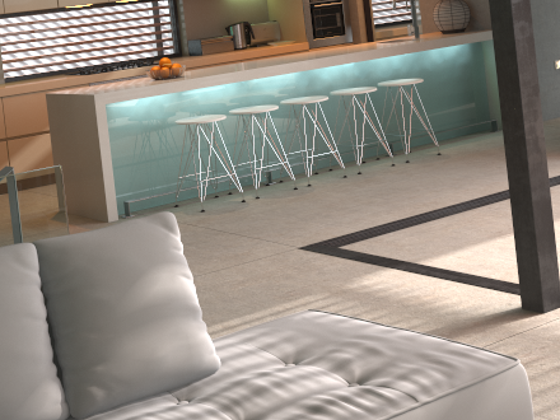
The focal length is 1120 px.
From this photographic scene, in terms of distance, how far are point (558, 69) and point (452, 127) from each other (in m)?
1.41

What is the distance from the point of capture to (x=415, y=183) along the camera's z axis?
817 centimetres

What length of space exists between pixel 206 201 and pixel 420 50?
2485 millimetres

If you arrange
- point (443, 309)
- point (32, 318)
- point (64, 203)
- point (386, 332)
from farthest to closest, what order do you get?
point (443, 309)
point (64, 203)
point (386, 332)
point (32, 318)

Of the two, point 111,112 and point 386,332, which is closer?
point 386,332

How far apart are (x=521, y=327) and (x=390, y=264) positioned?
1278 millimetres

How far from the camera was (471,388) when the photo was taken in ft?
10.5

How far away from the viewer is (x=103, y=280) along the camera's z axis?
10.7 feet

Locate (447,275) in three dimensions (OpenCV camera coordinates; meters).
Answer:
(0.82, 0.31, 5.73)

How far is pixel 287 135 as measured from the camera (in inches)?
354

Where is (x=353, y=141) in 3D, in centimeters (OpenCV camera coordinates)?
(61, -57, 941)

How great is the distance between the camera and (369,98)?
8.91 m

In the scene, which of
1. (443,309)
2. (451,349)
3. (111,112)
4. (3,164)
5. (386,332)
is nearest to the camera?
(451,349)

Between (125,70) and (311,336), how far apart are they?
6.83 m

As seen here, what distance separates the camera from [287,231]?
23.3ft

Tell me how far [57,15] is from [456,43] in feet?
12.3

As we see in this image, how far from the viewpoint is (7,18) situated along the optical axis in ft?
33.6

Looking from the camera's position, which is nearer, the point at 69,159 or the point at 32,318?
the point at 32,318

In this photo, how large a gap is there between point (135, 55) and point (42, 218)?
740 cm

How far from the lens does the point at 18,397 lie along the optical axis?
3075mm

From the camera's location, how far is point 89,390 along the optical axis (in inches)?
126

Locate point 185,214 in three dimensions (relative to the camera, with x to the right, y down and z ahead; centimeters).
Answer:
(-66, 3, 794)

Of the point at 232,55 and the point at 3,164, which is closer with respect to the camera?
the point at 3,164
